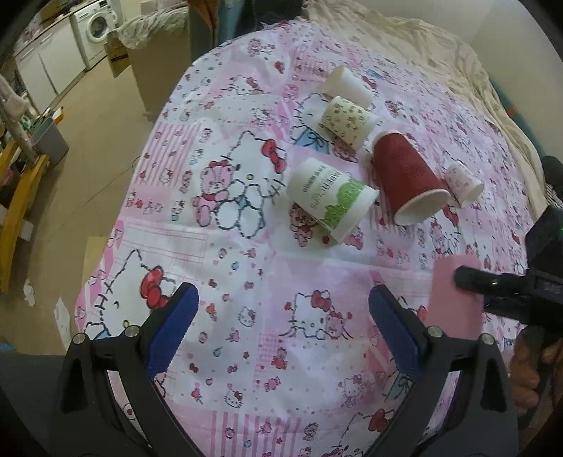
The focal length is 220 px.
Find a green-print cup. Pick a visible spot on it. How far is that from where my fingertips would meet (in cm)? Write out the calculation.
Where the fingertips would meet: pixel (282, 281), depth: about 13.1 cm
Green-print cup: pixel (330, 199), depth: about 20.1 cm
Forward = object depth - fingertip depth = 20.1 - 13.1 = 7.0 cm
Right of the fingertips: about 4.5 cm
Down from the fingertips: about -6.0 cm
Total distance = sqrt(forward^2 + right^2 + down^2) = sqrt(7.0^2 + 4.5^2 + (-6.0)^2) = 10.3 cm
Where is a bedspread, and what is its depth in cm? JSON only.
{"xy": [246, 281], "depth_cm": 19.6}
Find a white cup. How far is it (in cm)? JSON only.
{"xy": [346, 84], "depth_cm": 29.9}
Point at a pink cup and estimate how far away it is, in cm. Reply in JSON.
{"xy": [455, 299], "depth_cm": 12.2}
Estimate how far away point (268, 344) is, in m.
0.181
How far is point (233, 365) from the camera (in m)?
0.161
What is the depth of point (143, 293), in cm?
17.5
